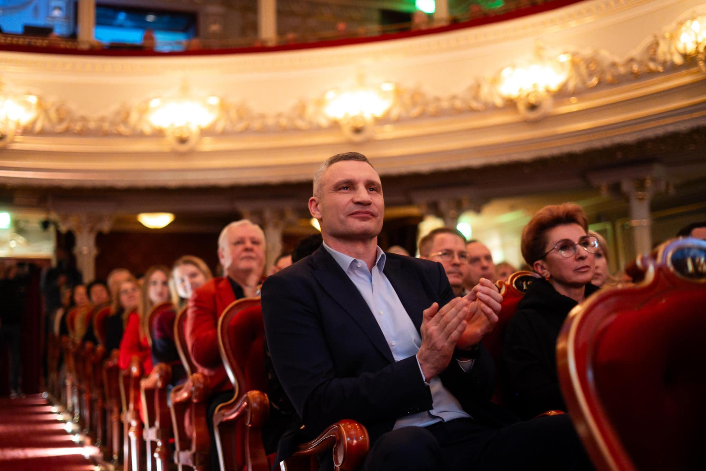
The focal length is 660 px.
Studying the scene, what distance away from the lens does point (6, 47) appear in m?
9.98

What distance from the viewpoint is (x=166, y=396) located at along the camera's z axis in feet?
10.3

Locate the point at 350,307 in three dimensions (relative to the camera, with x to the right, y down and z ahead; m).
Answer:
(-0.01, 0.18, 1.63)

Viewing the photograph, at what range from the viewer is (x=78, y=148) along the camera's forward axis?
9.88 m

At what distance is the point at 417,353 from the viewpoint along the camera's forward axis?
4.88 feet

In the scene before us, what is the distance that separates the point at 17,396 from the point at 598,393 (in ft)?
29.1

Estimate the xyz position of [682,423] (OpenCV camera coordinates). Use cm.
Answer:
(48, 27, 97)

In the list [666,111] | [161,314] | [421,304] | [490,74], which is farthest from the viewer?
[490,74]

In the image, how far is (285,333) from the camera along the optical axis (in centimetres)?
160

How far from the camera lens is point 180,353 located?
120 inches

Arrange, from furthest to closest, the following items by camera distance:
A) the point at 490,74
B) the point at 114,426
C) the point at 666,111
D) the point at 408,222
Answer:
the point at 408,222
the point at 490,74
the point at 666,111
the point at 114,426

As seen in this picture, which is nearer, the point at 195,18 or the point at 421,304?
the point at 421,304

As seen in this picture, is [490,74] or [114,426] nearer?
[114,426]

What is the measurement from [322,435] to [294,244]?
11.9 m

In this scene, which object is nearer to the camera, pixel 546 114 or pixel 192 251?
pixel 546 114

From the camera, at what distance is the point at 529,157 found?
8.45 meters

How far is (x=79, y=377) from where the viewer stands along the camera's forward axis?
558cm

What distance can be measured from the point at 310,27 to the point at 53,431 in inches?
369

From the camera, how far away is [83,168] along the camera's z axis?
973 centimetres

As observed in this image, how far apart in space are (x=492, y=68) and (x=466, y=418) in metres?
8.28

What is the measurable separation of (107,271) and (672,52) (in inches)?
394

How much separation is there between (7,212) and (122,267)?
2554 millimetres

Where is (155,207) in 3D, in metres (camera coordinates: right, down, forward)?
(-3.14, -0.44, 10.53)
